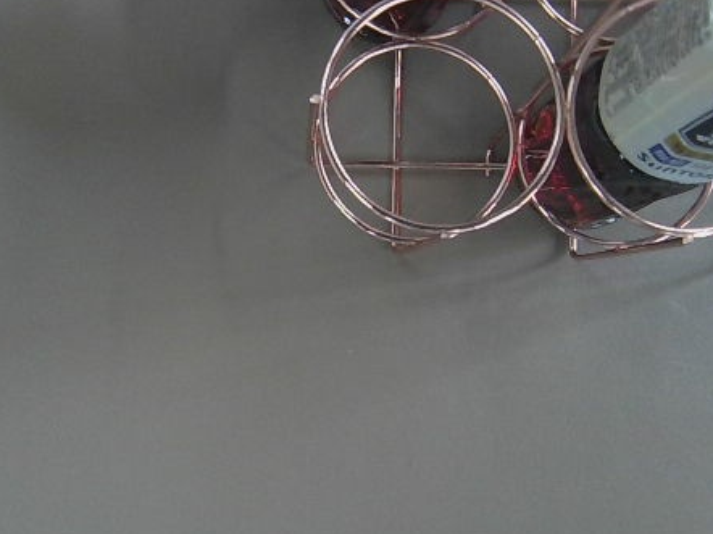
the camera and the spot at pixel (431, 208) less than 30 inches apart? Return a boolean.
true
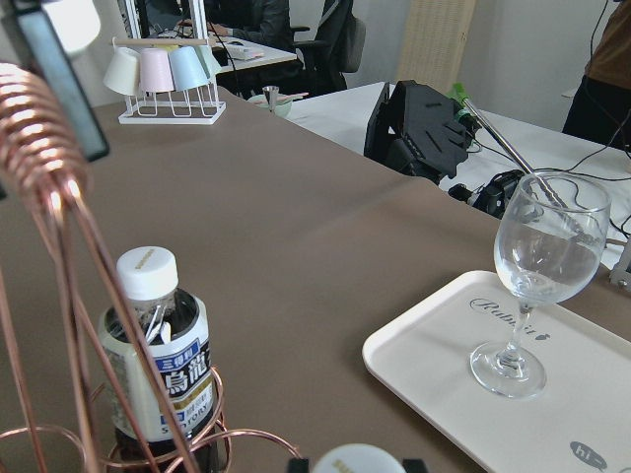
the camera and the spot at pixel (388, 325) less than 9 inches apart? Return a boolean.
false
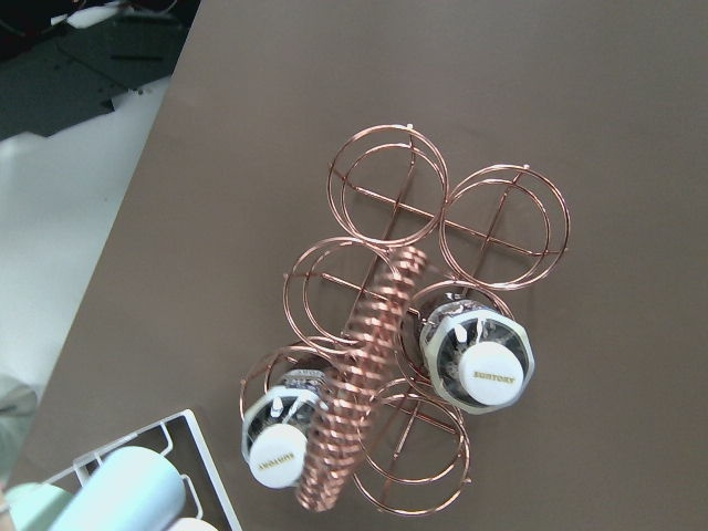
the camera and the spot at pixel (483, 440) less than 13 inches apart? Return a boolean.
false
